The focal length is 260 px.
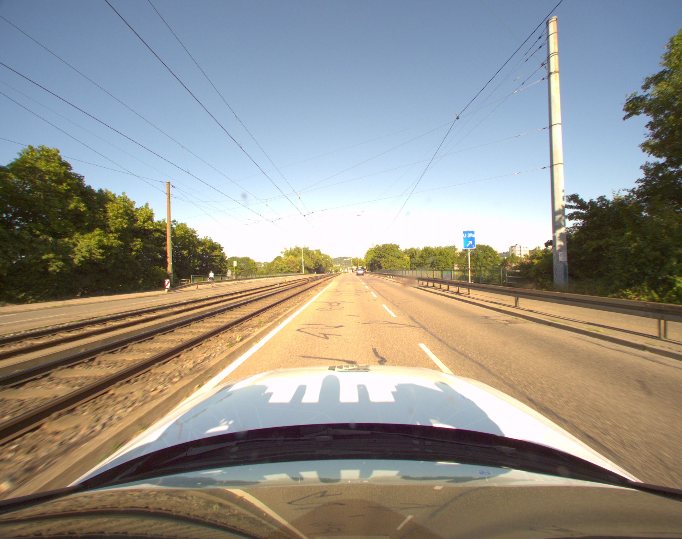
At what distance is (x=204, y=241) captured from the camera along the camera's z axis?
40.5 m

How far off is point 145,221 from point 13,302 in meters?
15.2

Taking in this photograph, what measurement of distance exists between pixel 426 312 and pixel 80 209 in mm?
26784

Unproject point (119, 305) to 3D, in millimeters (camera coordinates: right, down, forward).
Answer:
(-13007, 2125, 14641)

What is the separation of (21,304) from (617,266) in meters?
30.5

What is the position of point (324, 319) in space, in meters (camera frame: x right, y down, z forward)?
(-0.68, 1.58, 7.94)

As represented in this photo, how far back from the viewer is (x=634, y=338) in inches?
194

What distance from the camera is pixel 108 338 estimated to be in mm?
5449

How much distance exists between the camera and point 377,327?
6816 mm

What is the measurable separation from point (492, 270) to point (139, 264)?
2992 centimetres

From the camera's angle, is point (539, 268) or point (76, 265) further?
point (76, 265)

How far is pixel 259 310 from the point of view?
31.8ft

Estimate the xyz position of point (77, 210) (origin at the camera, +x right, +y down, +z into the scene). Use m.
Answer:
(-20.82, -4.39, 19.78)

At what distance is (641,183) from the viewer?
1057 cm

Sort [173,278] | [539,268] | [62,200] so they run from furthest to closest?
[173,278], [62,200], [539,268]

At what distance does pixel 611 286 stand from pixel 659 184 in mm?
4722

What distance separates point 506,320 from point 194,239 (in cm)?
3821

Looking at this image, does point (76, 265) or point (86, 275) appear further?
point (86, 275)

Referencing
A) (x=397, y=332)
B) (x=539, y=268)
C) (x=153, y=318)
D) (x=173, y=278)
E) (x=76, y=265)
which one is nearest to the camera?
(x=397, y=332)

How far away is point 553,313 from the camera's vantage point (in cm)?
743

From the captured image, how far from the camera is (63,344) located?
5411 millimetres

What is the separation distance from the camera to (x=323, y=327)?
6.88 m

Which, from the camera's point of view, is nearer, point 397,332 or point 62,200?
point 397,332
